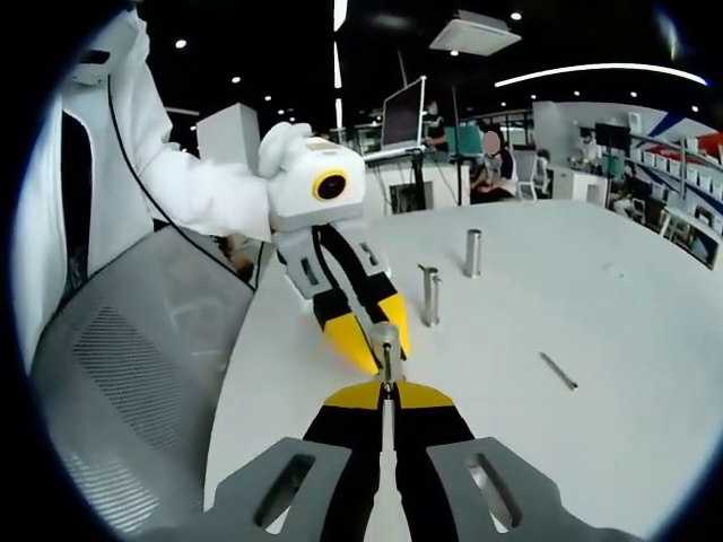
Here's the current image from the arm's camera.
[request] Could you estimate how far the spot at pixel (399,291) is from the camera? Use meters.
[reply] 0.308 meters.
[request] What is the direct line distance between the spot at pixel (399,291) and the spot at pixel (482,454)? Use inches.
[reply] 10.3 inches.
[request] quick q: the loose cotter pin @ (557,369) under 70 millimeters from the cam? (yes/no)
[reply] No.
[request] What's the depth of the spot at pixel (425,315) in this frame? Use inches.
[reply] 9.5 inches.
